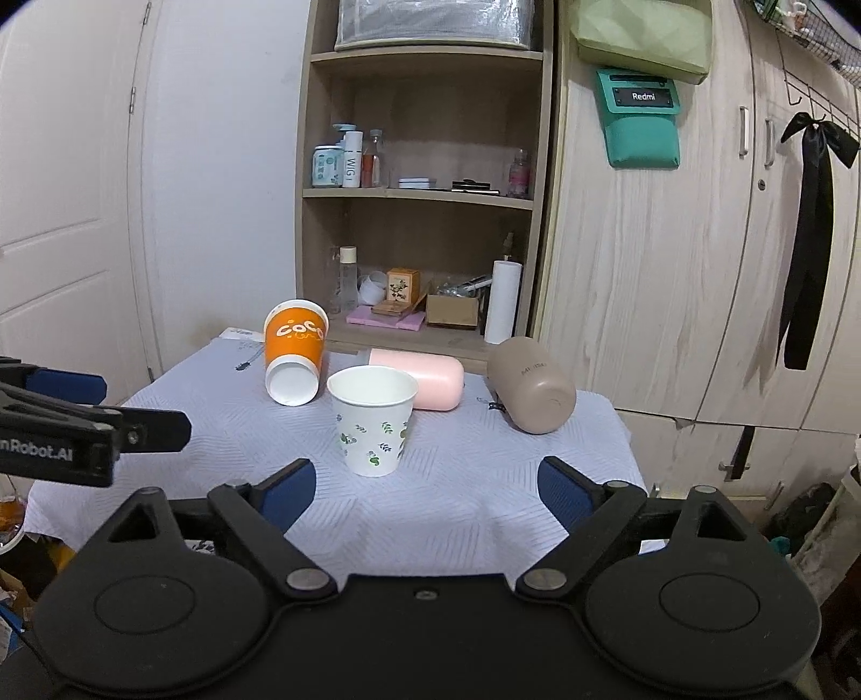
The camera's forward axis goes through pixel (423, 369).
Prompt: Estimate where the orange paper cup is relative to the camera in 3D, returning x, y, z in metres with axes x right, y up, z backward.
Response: (-0.156, 0.060, -0.469)

